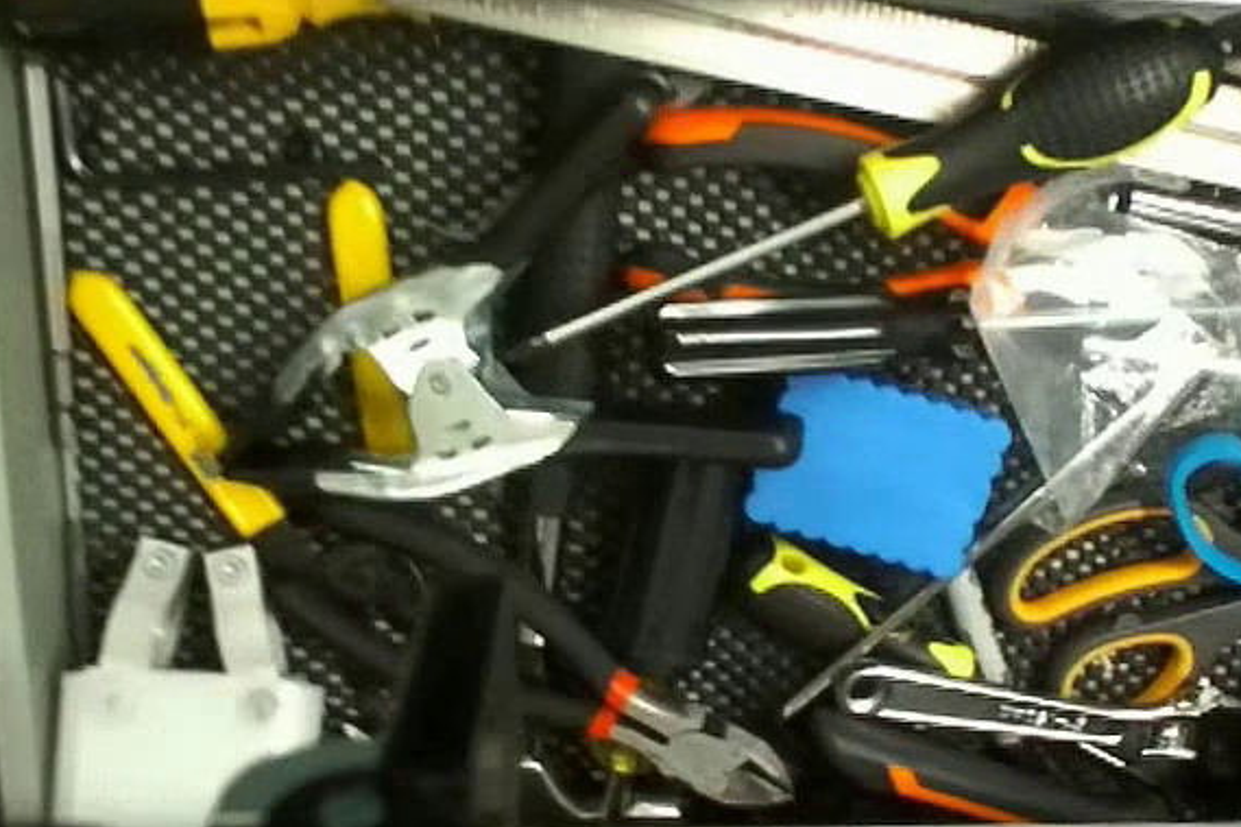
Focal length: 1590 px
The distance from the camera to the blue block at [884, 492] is 43.5 cm.
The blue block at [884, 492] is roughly 5.3 cm across.
